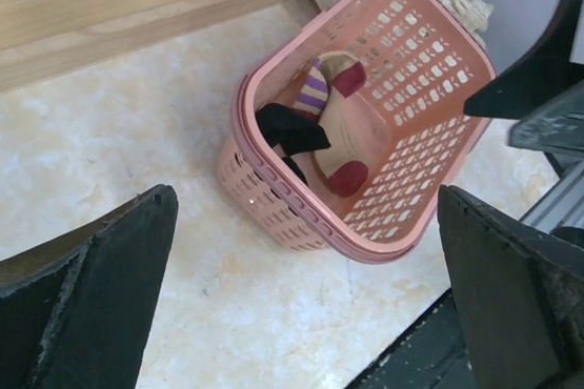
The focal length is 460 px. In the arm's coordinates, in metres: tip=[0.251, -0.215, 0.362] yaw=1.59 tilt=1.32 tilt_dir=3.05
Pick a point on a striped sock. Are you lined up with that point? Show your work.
Striped sock: pixel (308, 105)
Spot straight below the gripper: (162, 294)
Gap right in the picture ≈ 0.135 m
Gap up in the picture ≈ 0.212 m
Picture right, in the arm's axes = (cos(yaw), sin(yaw)) = (cos(1.59), sin(1.59)) = (-0.019, 1.000)
Picture up, in the arm's axes = (-sin(yaw), cos(yaw)) = (-1.000, -0.019)
Move = gap right × picture right + gap up × picture up = 0.135 × (-0.019, 1.000) + 0.212 × (-1.000, -0.019) = (-0.215, 0.131) m
Target = tip + move = (0.251, -0.215) + (-0.215, 0.131) = (0.036, -0.084) m
Distance to move = √((-0.215)² + 0.131²) = 0.252 m
Lined up (within 0.02 m)? 0.252 ≥ 0.02, so no
